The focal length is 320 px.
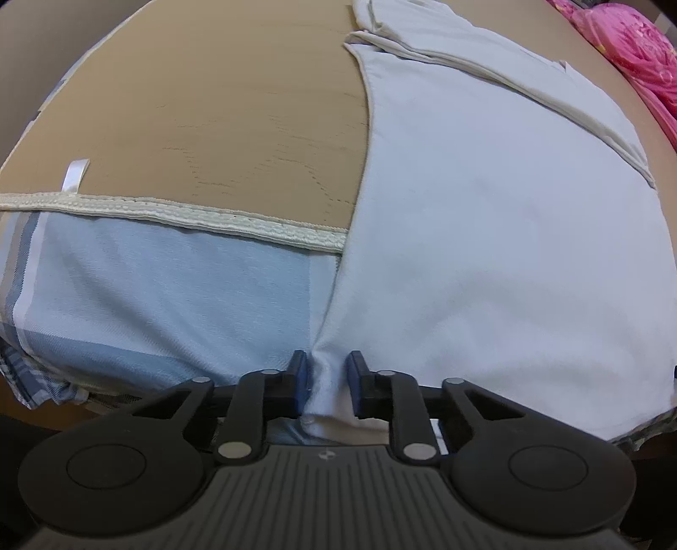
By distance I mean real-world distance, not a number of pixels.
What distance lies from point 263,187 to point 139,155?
3.99 inches

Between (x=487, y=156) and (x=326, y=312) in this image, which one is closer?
(x=326, y=312)

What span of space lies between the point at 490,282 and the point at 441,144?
0.112 m

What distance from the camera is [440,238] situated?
0.187 metres

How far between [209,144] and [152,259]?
0.091 metres

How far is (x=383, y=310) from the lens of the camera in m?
0.167

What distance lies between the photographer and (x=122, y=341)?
0.140 meters

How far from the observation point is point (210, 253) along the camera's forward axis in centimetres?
16.4

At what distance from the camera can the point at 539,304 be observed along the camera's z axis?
184 mm

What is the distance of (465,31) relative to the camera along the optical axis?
0.981 ft

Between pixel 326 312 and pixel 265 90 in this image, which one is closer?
pixel 326 312

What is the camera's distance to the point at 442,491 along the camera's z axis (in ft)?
0.155

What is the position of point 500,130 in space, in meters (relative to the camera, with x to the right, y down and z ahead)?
(0.155, -0.135, 0.235)

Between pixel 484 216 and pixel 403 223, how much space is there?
65 millimetres

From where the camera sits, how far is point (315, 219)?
18.0 centimetres

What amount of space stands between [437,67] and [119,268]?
0.325 meters

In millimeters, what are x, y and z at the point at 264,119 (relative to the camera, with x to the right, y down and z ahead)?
(-47, -115, 205)

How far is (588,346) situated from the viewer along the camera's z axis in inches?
7.06

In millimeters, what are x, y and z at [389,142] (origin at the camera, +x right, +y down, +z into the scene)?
(42, -97, 209)

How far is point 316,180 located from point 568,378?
0.219m
